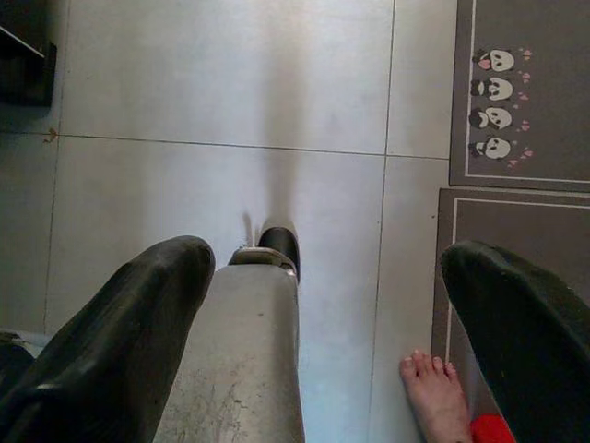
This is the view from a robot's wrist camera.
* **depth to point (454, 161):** 65 centimeters.
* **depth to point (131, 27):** 66 centimeters.
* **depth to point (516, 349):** 7 centimeters.
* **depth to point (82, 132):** 66 centimeters.
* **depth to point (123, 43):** 66 centimeters.
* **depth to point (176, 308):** 8 centimeters.
